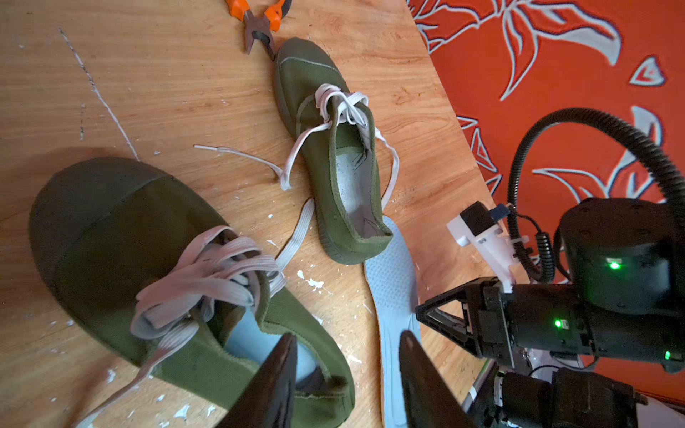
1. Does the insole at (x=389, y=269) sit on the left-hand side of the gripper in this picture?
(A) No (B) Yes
A
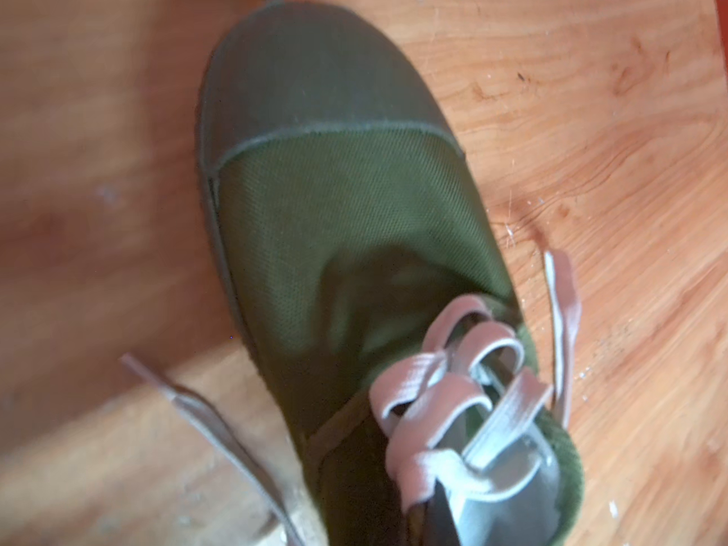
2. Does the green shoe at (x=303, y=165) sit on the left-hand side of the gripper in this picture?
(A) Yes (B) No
A
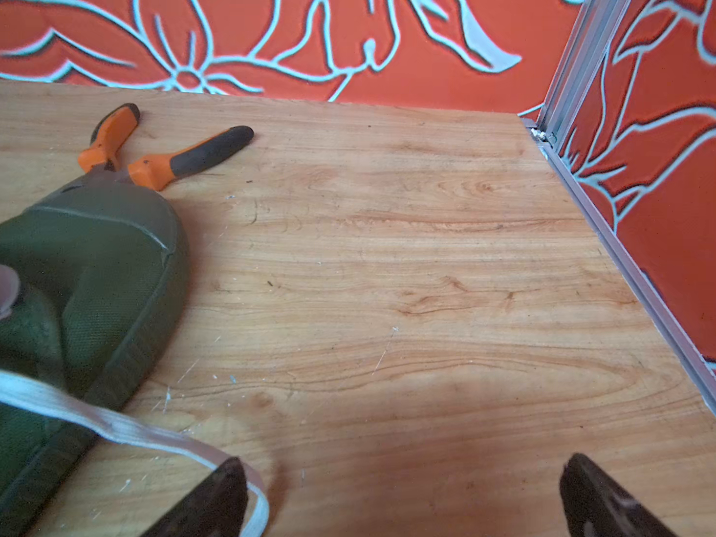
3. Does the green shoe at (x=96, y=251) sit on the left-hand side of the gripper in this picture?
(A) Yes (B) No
A
